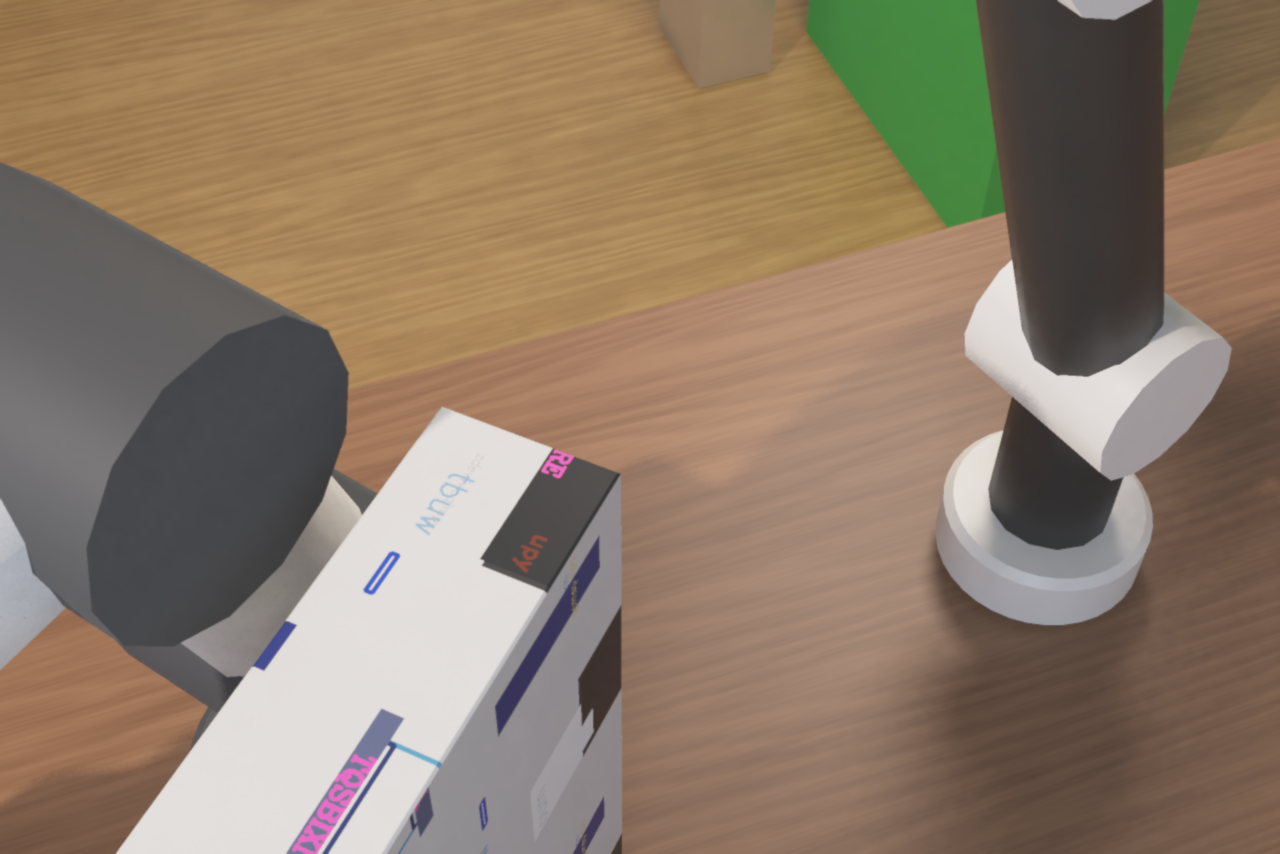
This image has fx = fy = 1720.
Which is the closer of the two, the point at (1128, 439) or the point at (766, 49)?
The point at (1128, 439) is closest.
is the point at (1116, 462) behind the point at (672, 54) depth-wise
no
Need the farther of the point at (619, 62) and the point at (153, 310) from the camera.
That would be the point at (619, 62).
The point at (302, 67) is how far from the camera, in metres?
About 2.1 m from the camera.
